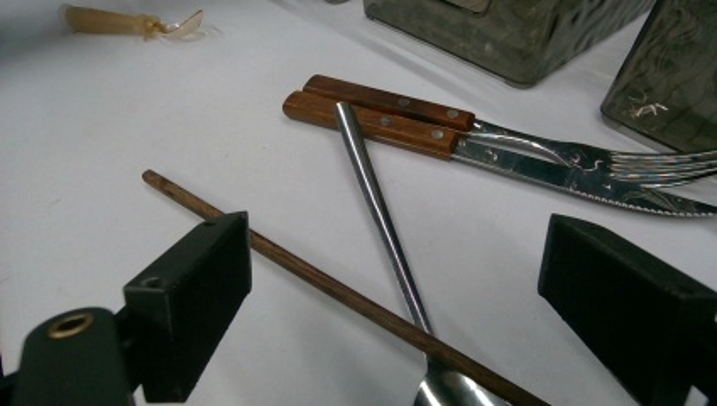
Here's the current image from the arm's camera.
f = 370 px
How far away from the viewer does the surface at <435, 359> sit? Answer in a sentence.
It's 12.0 cm away.
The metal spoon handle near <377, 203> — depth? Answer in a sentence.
Its depth is about 16.2 cm.
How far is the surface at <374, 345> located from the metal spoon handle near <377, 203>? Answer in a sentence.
They're about 6.1 cm apart.
